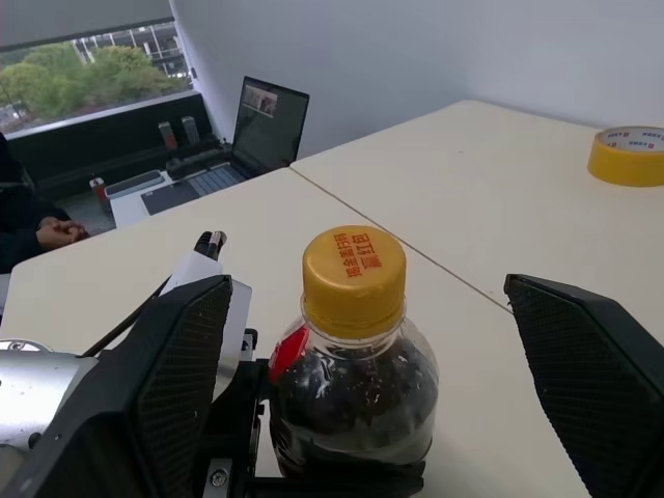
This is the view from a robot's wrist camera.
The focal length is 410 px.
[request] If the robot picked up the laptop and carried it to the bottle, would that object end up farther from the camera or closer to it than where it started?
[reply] closer
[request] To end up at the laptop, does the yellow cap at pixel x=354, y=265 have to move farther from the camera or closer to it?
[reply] farther
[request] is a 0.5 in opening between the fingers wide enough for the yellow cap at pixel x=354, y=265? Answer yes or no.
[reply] no
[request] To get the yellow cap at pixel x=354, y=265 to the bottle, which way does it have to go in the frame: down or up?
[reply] down
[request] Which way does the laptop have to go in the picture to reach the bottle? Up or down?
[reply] down
